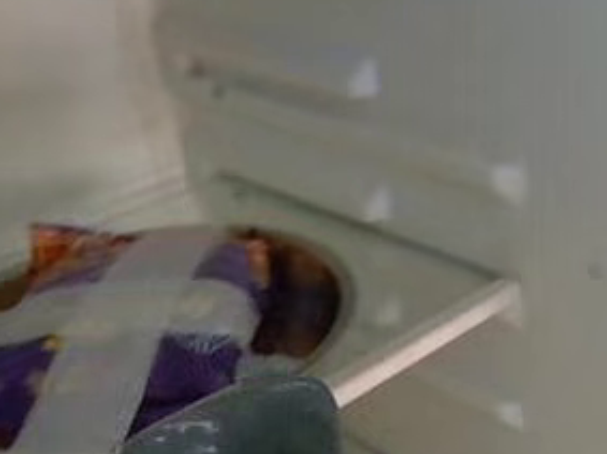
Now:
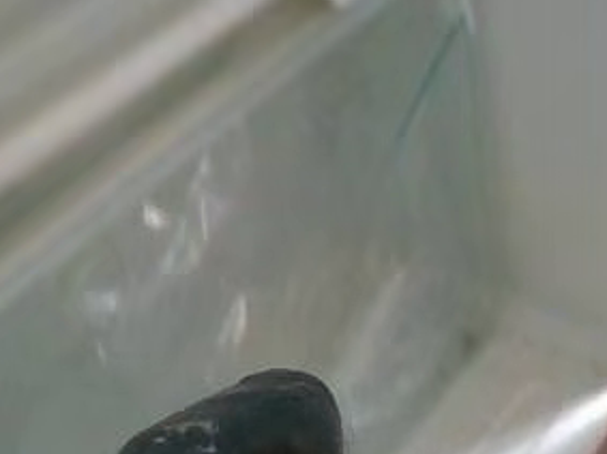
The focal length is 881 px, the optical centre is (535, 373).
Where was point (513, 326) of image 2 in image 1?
out of view
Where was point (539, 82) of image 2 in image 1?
out of view
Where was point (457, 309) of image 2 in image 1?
out of view
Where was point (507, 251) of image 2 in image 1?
out of view
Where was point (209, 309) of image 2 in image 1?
out of view
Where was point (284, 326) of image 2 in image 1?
out of view
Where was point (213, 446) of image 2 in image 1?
on the gripper
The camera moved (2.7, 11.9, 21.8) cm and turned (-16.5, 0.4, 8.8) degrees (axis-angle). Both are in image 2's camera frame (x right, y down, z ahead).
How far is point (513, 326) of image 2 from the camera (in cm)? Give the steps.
Same point in image 1: out of view, so can't triangulate
Estimated depth: about 47.3 cm
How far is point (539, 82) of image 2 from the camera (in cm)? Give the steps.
Same point in image 1: out of view, so can't triangulate
Estimated depth: about 36.0 cm
